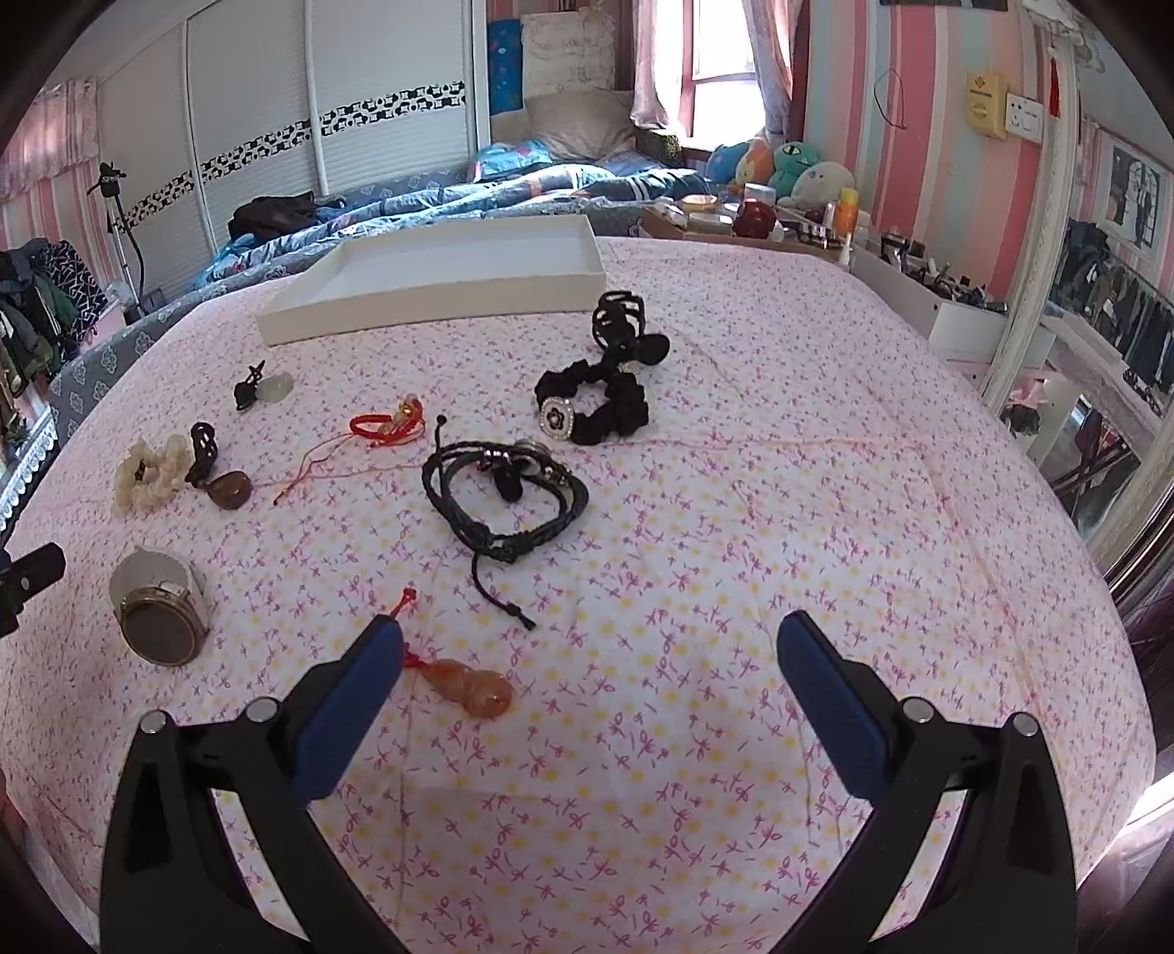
Prompt: width of the black scrunchie near (621,415) more than 4.2 centimetres? Reply YES or NO.
Response: YES

Prompt: When the shallow white tray near (483,266) is moved over to the black scrunchie near (621,415), does it end up farther from the camera or closer to it?
Response: closer

Prompt: Which direction on screen, down or up, brings the black scrunchie near (621,415) to the shallow white tray near (483,266)?
Response: up

